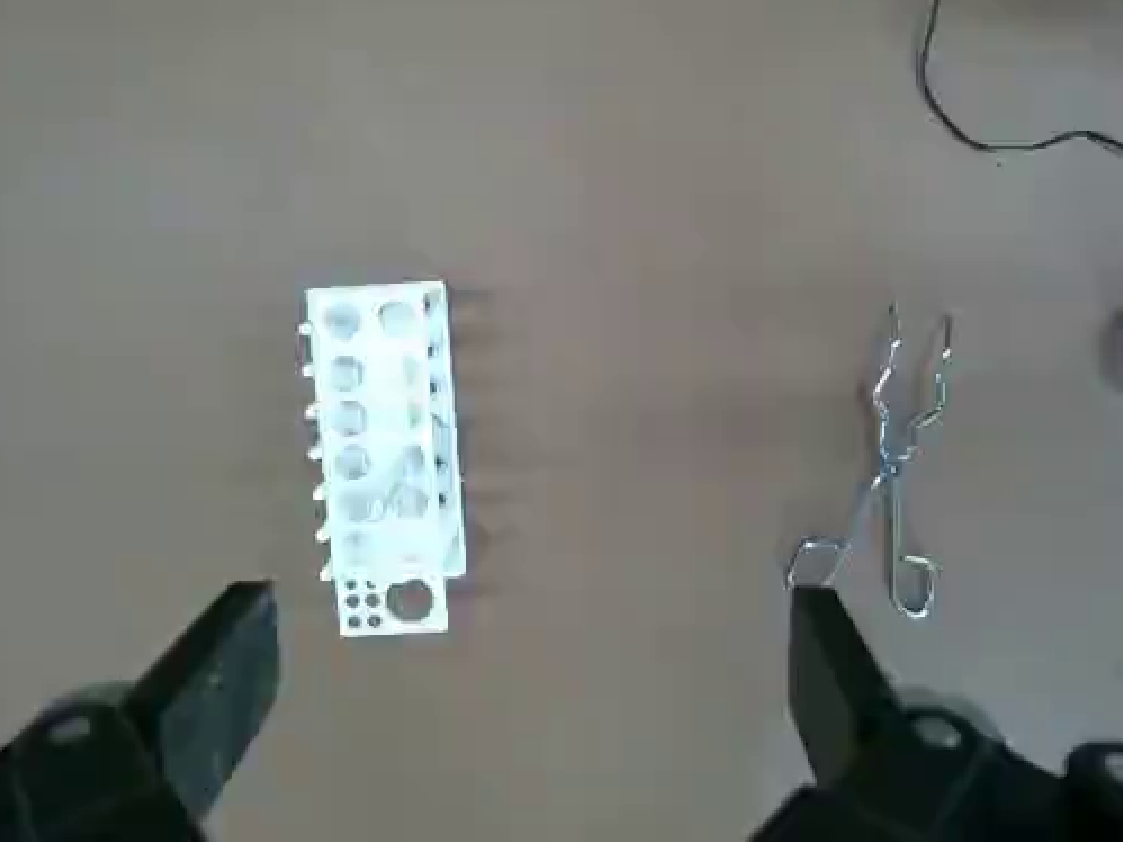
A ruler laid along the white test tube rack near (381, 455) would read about 23 centimeters.
